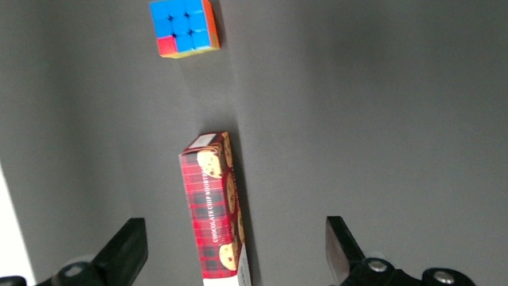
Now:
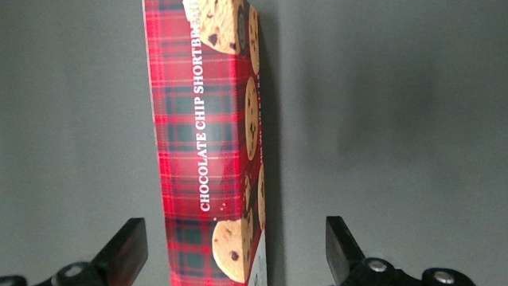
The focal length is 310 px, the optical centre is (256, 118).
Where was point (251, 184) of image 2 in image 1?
[234, 223]
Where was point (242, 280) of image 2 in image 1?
[234, 269]
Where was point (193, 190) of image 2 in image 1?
[209, 234]
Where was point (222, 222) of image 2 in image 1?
[223, 245]
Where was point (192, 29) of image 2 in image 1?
[202, 169]
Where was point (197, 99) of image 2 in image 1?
[207, 197]
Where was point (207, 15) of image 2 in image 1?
[208, 164]
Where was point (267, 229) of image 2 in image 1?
[246, 240]
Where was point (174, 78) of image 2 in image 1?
[196, 189]
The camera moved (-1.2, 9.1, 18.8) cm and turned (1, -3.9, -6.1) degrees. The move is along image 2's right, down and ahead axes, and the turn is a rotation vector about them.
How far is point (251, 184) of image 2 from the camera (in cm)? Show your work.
Same point in image 1: (234, 223)
Lens distortion: small
With the camera's turn undone = (234, 223) rotated by (-1, 3.9, 6.1) degrees = (244, 227)
Parallax in y = 227 - 184 = 43 px
Pixels from centre = 227 - 118 = 109 px
Depth = (focal length × move down - pixels from centre × move ahead) / parallax = (310 × 9.1 - 109 × 18.8) / 43 = (2821 - 2049.2) / 43 = 771.8 / 43 = 17.9 cm
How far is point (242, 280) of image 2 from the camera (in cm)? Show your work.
Same point in image 1: (234, 269)
Lens distortion: small
With the camera's turn undone = (234, 269) rotated by (-1, 3.9, 6.1) degrees = (239, 273)
Parallax in y = 273 - 280 = -7 px, too small to triangulate
Depth ≈ 14.8 cm
